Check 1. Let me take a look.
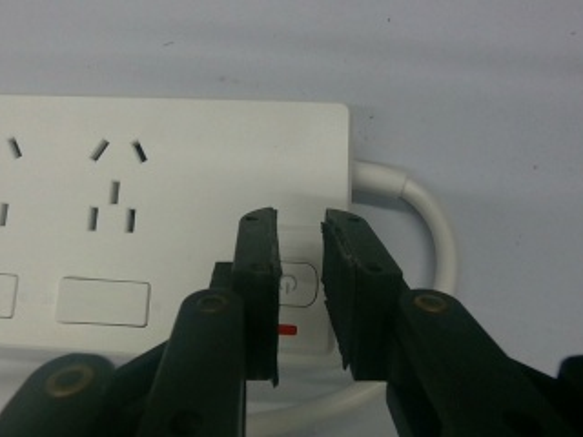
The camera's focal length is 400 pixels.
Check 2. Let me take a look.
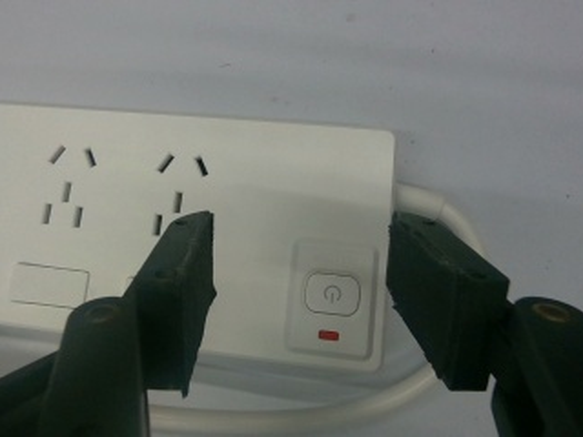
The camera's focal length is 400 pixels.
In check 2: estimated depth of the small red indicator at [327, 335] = 13 cm
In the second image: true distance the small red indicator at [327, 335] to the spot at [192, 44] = 14 cm
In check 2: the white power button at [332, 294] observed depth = 13 cm
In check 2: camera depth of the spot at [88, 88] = 17 cm
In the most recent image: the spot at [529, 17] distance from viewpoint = 17 cm
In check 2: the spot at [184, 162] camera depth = 14 cm
